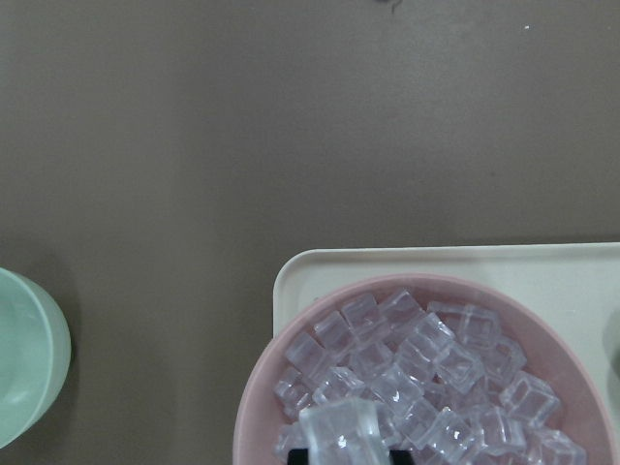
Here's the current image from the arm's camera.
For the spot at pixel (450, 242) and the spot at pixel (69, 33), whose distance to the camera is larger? spot at pixel (69, 33)
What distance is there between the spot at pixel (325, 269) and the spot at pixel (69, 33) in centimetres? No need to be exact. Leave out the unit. 32
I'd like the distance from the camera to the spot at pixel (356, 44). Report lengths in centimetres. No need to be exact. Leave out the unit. 37
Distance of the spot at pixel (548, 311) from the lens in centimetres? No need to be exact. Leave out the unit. 33
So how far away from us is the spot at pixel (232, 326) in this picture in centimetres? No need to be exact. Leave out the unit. 36
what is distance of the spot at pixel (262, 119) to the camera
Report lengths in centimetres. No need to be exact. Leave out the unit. 37
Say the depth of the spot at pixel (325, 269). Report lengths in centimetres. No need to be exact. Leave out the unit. 35
